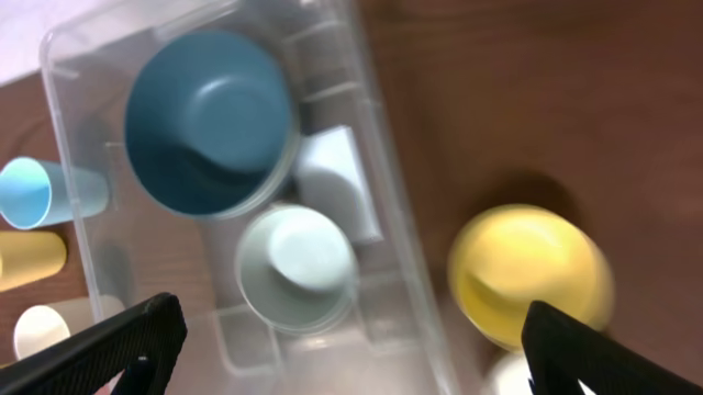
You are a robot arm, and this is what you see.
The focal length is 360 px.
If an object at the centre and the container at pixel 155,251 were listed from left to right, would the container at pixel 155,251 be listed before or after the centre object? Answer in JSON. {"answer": "before"}
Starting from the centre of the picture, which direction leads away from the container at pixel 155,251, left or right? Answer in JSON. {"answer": "right"}
